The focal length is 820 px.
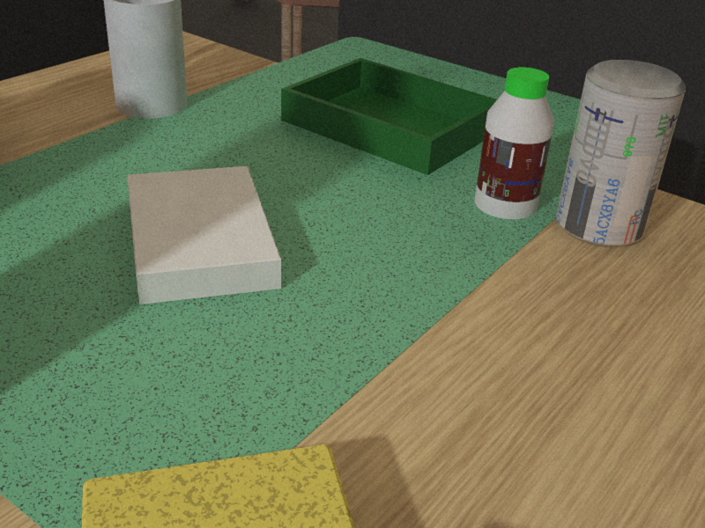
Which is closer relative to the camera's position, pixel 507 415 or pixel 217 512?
pixel 217 512

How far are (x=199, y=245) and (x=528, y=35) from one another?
0.671 metres

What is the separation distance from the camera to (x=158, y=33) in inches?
28.20

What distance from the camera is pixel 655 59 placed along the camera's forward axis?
95.9 cm

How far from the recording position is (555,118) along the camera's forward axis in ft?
2.635

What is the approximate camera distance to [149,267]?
0.507 meters

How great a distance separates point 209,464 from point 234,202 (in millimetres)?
253

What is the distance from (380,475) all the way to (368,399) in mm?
56

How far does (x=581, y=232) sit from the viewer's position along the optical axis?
599 mm

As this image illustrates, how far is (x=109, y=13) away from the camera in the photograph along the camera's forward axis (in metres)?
0.712

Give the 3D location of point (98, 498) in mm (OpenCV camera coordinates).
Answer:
(-108, 100, 347)

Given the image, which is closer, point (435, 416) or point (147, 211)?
point (435, 416)

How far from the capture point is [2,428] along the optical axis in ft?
1.377

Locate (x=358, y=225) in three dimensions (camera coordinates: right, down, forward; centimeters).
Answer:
(0.4, -2.9, 61.0)

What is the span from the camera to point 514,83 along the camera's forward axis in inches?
23.04

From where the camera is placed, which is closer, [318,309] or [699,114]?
[318,309]

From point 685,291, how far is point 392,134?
0.876 feet
